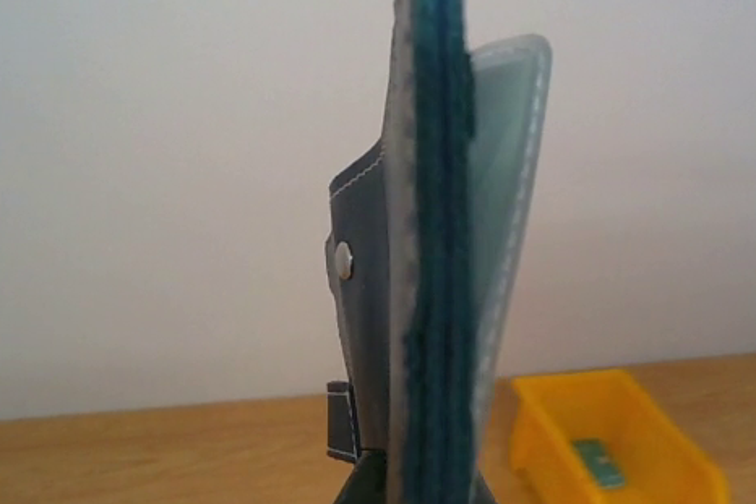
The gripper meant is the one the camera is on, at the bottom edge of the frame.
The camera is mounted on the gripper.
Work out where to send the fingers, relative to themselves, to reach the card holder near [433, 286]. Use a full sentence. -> Reaching the card holder near [433, 286] means the fingers travel 2 mm to the right, 40 mm up and 10 mm back.
